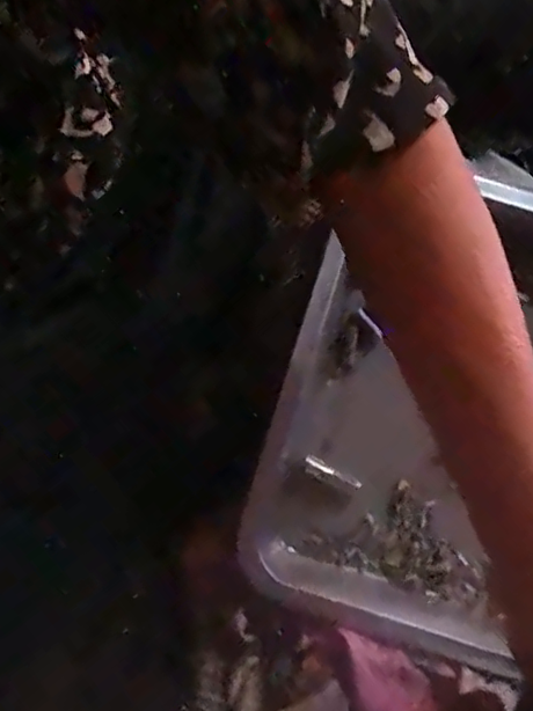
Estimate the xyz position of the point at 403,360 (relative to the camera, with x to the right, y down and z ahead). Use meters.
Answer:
(0.066, 0.003, 0.312)

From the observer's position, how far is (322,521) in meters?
0.416

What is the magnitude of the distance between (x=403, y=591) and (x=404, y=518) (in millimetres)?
45

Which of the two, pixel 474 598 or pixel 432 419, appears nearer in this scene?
pixel 432 419

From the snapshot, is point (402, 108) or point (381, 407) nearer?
point (402, 108)

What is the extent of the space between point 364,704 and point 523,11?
2.033 feet

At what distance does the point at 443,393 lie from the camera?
0.979 ft

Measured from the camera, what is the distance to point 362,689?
1.160ft

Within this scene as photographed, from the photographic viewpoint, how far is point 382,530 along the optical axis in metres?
0.417

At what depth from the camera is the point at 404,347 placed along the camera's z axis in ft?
1.017

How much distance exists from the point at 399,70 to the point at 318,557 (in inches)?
11.18

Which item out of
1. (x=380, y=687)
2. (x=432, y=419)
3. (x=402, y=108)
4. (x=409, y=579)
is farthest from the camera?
(x=409, y=579)

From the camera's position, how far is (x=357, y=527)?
0.417m

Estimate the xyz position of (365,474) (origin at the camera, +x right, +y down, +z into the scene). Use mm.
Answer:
(65, 78, 425)

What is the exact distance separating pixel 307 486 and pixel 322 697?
4.69 inches

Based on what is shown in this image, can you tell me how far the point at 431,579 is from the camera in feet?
1.364

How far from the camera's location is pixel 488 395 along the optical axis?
0.281m

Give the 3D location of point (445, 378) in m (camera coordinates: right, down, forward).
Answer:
(0.081, 0.010, 0.296)

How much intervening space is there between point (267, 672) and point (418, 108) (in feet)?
0.998

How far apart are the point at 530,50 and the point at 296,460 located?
1.635ft

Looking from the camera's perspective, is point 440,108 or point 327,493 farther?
point 327,493

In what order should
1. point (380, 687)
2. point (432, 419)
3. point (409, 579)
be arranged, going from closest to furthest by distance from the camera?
1. point (432, 419)
2. point (380, 687)
3. point (409, 579)

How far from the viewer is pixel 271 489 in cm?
39.0
